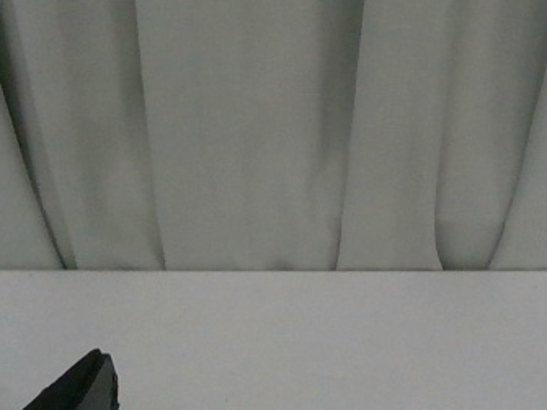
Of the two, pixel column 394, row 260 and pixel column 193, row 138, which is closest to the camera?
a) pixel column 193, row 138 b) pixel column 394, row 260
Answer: a) pixel column 193, row 138
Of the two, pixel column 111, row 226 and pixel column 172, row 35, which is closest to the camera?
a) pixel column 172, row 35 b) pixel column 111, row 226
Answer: a) pixel column 172, row 35
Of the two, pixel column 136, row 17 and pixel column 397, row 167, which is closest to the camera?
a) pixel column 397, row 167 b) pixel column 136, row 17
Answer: b) pixel column 136, row 17
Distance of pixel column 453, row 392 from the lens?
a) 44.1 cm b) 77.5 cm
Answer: a) 44.1 cm
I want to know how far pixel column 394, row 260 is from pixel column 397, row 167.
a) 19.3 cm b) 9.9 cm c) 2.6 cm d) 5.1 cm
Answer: b) 9.9 cm
